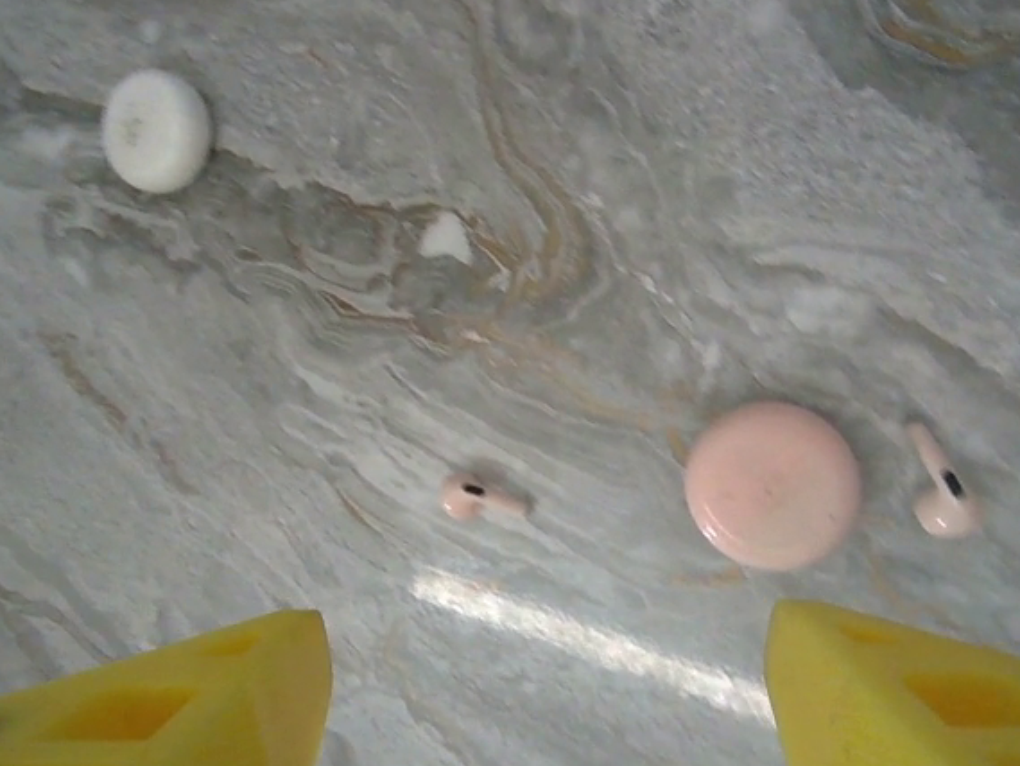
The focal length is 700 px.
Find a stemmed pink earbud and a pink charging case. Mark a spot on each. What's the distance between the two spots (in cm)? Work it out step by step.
Stemmed pink earbud: pixel (942, 490), depth ≈ 19.1 cm
Pink charging case: pixel (771, 483), depth ≈ 19.9 cm
Difference across the image ≈ 4.5 cm
Depth difference = 19.9 - 19.1 = 0.8 cm
Straight-line distance = √(difference across the image² + depth difference²) = √(4.5² + 0.8²) = 4.6 cm
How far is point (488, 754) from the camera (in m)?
0.260
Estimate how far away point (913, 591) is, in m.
0.205
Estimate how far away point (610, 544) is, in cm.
23.9
